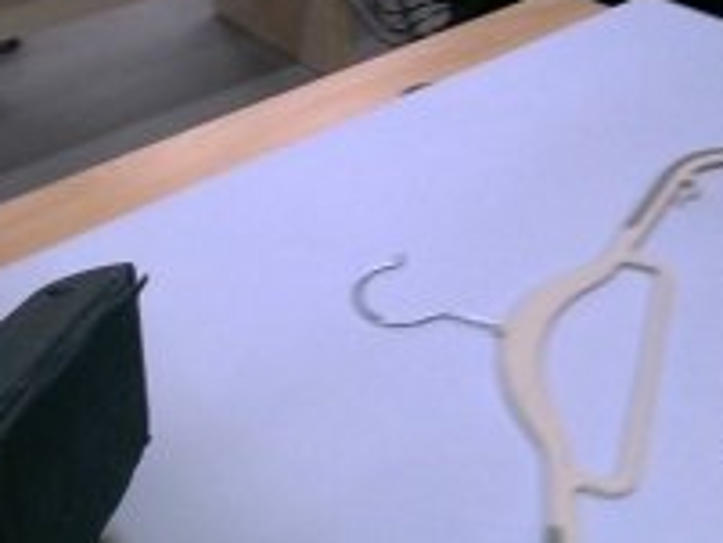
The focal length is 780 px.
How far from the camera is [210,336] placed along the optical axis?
0.39 meters

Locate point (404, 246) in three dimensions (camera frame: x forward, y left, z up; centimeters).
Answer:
(44.0, -2.4, 1.4)

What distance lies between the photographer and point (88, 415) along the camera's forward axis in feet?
0.27

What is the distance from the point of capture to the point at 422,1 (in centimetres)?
204.5

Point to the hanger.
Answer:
(606,354)

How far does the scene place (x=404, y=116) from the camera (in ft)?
1.81

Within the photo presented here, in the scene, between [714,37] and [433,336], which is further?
[714,37]

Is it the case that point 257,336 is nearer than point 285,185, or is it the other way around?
point 257,336

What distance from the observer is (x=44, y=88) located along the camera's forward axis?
1917mm

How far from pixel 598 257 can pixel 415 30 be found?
5.488ft

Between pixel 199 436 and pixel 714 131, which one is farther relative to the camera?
pixel 714 131

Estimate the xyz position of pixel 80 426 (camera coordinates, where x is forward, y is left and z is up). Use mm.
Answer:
(80, 29, -16)

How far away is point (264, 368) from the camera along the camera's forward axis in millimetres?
375

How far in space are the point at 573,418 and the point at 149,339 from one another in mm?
207

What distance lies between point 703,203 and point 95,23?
209.1 centimetres

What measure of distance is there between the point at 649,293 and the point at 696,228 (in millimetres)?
68

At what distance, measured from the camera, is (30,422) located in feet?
0.23

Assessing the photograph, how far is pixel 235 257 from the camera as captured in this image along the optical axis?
1.436ft
